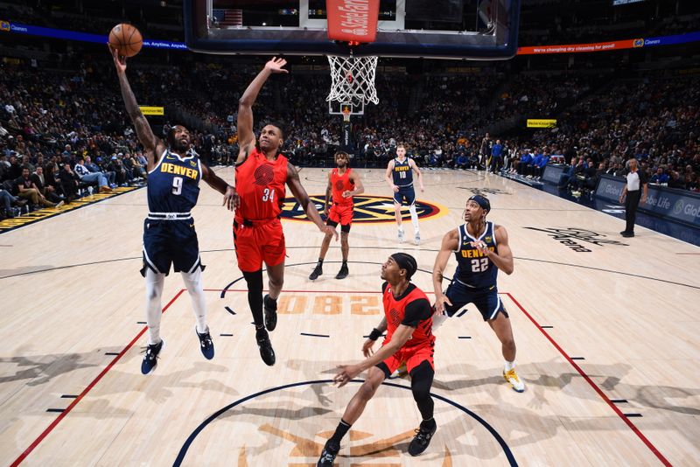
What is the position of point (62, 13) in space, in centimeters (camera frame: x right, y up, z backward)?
(-1749, 1339, -3141)

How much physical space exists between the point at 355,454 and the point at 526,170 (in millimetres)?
21193

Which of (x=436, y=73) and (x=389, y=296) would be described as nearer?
(x=389, y=296)

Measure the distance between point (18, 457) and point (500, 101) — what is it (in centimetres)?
3469

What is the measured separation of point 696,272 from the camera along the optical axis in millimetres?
8445

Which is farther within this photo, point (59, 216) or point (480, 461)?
point (59, 216)

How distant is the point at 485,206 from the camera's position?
4.40 metres

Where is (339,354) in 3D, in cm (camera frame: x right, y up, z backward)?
(-11, -124, -527)

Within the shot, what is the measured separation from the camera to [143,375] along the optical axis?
15.7ft

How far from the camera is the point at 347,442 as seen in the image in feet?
12.5

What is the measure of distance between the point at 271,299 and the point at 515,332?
291 cm

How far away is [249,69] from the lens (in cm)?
3597

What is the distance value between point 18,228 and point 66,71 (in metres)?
22.5

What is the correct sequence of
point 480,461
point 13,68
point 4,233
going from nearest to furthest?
point 480,461 < point 4,233 < point 13,68

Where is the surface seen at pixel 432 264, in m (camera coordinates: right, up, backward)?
(1.37, -0.51, -8.55)

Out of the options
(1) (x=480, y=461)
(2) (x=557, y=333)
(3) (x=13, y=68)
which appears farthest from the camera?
(3) (x=13, y=68)

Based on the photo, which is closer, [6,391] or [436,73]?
[6,391]

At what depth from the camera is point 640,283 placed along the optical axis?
7.80m

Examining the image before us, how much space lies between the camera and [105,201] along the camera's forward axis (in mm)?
14258

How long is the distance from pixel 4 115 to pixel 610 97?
30.1 m

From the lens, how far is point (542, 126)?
102ft

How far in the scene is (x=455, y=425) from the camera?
4.05 m

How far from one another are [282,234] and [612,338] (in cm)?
396
